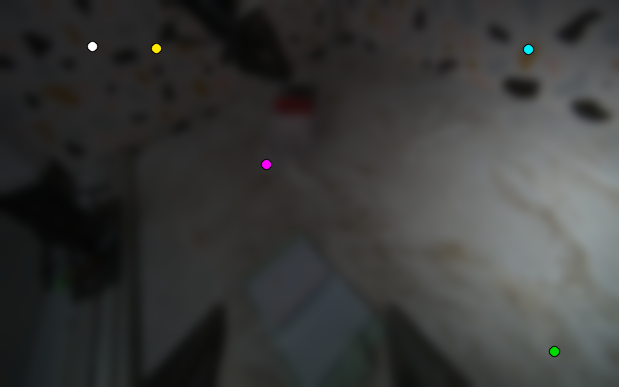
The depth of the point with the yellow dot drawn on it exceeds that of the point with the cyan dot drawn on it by 0.16 metres.
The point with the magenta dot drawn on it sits 0.43 metres from the camera.
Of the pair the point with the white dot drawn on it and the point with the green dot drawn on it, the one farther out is the point with the white dot drawn on it.
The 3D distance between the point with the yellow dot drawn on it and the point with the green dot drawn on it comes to 0.82 metres.
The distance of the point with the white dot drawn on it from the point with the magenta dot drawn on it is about 0.47 metres.
